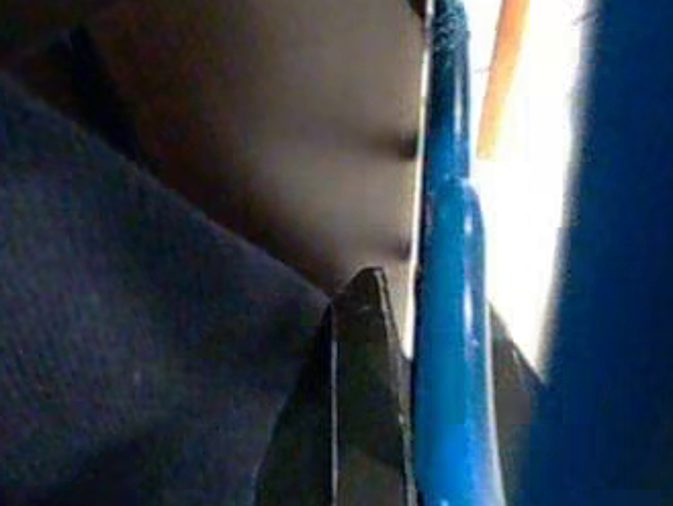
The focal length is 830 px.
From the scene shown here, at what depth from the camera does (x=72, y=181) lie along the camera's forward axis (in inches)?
2.55

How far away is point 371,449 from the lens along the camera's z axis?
0.246 feet

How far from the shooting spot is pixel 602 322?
0.06 meters

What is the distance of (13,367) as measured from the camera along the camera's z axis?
0.07m

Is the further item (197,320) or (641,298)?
(197,320)

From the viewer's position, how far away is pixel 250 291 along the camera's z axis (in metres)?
0.08

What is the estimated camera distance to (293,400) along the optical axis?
0.08 meters

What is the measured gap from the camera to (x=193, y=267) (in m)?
0.08

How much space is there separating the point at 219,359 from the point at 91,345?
1.5cm

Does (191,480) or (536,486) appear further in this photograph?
(191,480)

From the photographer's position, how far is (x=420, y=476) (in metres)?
0.07

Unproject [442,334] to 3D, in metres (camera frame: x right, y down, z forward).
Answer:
(0.011, 0.008, 0.086)

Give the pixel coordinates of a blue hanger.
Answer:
[455, 380]

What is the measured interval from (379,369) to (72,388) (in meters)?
0.03

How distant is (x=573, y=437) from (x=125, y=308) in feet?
0.13

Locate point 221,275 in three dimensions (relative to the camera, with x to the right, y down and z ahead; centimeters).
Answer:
(-1.1, 0.2, 8.0)

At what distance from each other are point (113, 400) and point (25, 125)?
0.096 ft

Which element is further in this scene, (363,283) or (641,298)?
(363,283)
